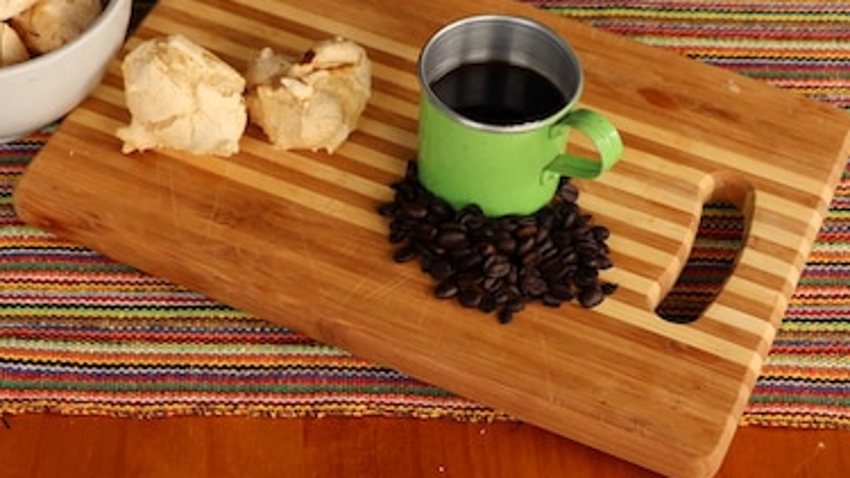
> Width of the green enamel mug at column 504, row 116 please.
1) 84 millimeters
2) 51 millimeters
1
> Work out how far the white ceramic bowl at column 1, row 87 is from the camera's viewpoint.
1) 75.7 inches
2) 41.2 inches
2
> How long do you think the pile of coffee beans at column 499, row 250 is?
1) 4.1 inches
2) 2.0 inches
1
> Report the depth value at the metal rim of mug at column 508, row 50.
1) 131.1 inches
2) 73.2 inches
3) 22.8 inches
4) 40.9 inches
4
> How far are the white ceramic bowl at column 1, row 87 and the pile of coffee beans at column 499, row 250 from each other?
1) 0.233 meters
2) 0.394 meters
1
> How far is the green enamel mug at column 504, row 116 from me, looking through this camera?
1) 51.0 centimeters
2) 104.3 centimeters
2
